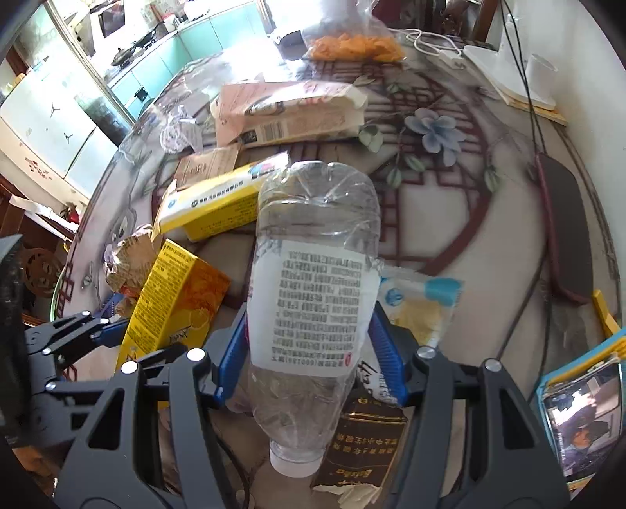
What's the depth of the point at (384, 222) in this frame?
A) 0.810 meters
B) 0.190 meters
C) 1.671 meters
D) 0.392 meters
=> B
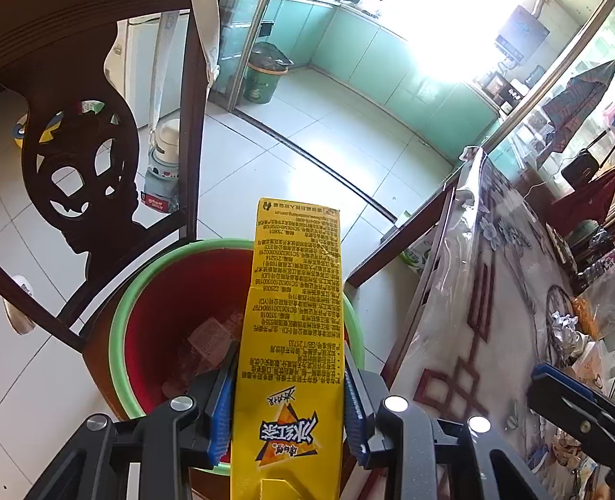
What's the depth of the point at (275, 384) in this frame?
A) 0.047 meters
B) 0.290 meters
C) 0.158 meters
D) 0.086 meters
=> D
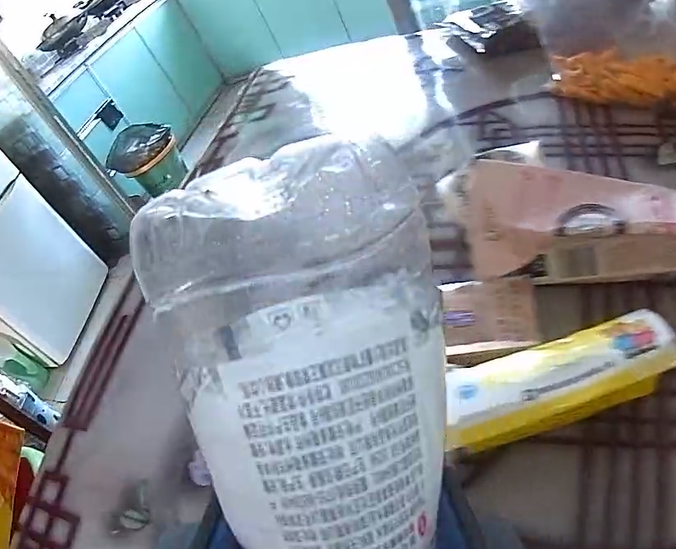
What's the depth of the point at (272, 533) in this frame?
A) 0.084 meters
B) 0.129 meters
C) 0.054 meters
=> A
